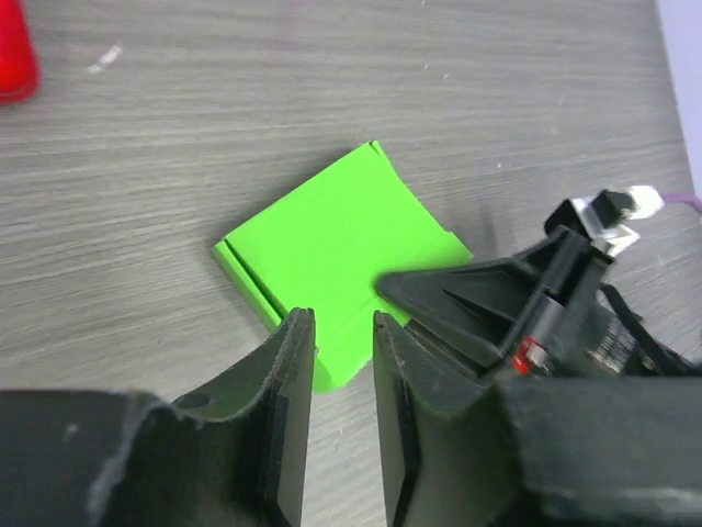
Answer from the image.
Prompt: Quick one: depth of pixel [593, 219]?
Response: About 286 mm.

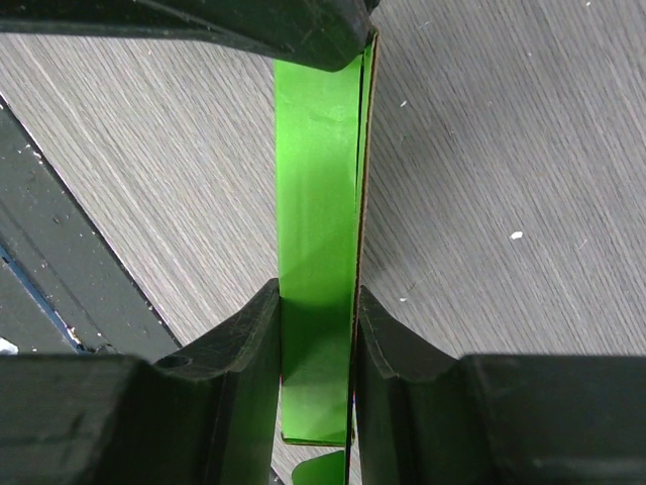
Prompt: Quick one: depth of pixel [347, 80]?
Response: About 96 mm.

